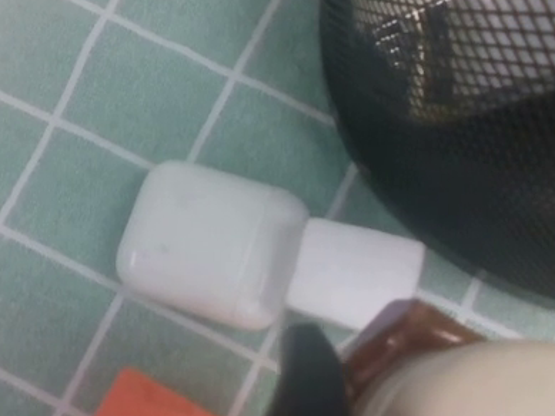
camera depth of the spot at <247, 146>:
9 inches
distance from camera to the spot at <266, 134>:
10 inches
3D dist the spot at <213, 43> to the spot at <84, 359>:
4 inches
